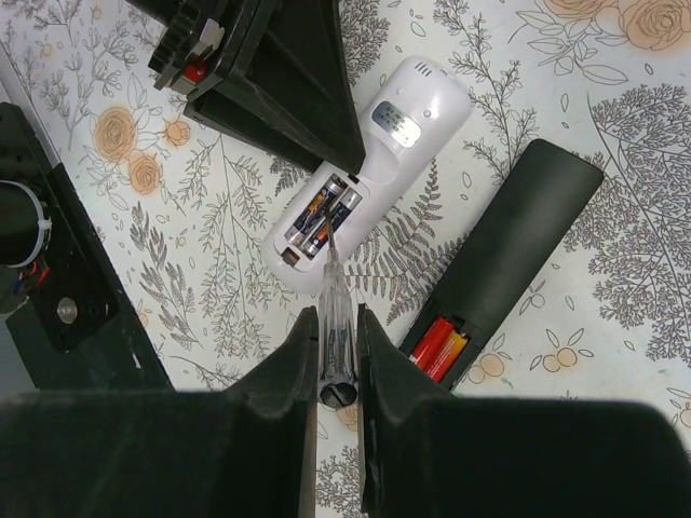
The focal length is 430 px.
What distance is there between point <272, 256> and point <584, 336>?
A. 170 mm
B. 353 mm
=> A
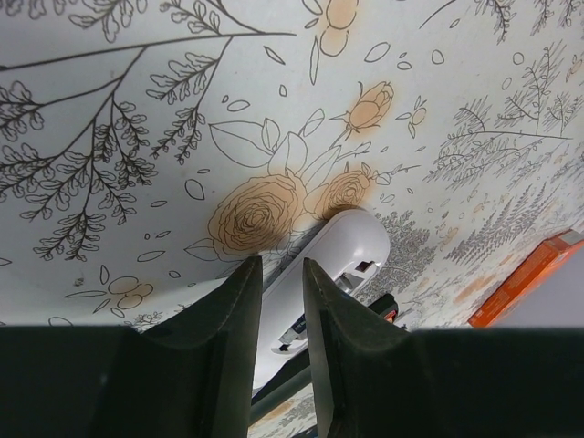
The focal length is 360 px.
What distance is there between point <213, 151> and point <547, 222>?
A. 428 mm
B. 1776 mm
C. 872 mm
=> A
